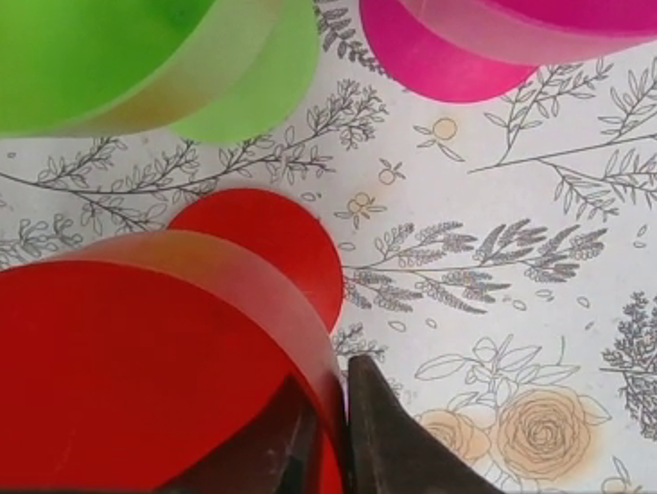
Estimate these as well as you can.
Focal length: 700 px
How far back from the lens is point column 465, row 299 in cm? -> 26.8 centimetres.
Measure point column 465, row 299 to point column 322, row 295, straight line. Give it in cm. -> Looks like 5.6 centimetres.
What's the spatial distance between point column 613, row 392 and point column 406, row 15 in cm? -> I'd say 16.5 centimetres.
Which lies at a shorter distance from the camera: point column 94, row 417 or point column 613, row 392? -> Point column 94, row 417.
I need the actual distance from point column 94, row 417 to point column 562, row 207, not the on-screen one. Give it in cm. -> Roughly 18.5 centimetres in a straight line.
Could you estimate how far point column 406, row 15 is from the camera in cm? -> It's roughly 25.5 centimetres from the lens.
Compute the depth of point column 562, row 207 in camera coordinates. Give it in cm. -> That's 26.3 centimetres.
